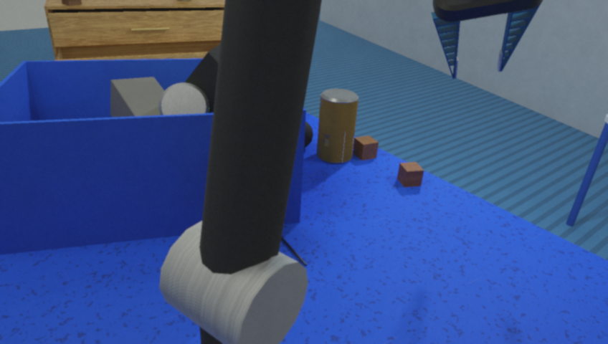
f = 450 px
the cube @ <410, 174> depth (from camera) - 29.1 inches
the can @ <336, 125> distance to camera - 30.4 inches
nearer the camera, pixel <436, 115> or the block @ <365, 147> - The block @ <365, 147>
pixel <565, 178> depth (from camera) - 84.3 inches
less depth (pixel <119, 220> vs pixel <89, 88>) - Pixel <119, 220>
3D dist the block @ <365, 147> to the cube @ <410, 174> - 4.4 inches
